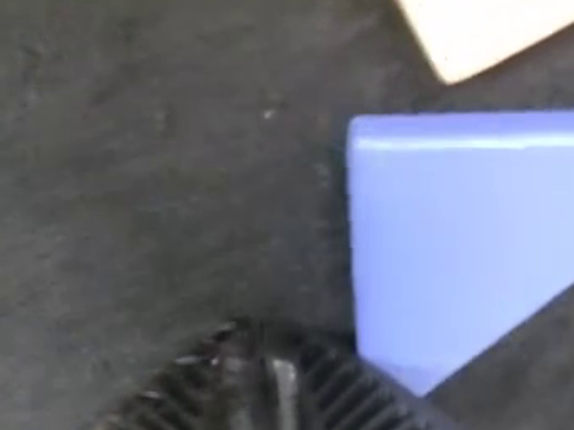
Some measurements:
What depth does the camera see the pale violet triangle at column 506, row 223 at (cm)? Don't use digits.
ten centimetres
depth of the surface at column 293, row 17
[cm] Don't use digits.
ten centimetres
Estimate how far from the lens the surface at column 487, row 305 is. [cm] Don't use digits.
eleven centimetres
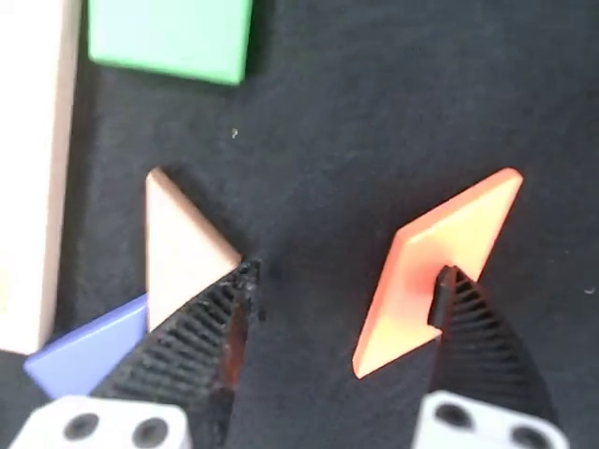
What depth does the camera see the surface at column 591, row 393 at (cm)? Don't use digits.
fifteen centimetres
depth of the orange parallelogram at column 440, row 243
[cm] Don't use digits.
twelve centimetres
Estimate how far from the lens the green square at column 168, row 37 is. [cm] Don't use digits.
ten centimetres
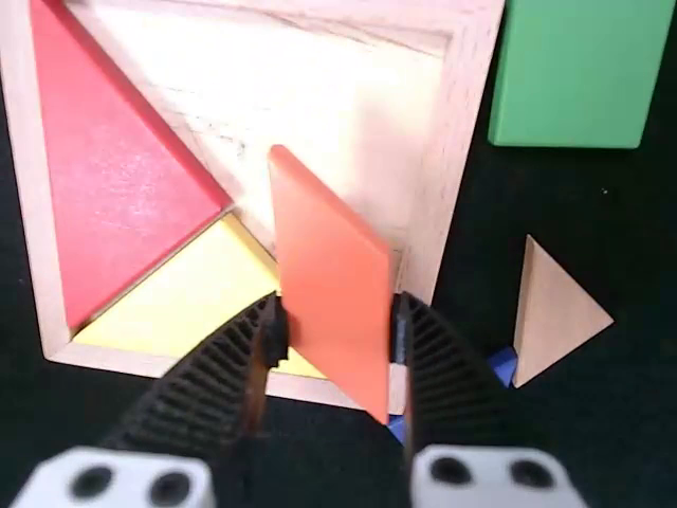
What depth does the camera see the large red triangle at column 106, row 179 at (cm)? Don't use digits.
thirteen centimetres
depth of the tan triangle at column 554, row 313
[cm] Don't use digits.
fourteen centimetres
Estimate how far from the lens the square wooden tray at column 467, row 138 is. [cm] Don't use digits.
twelve centimetres
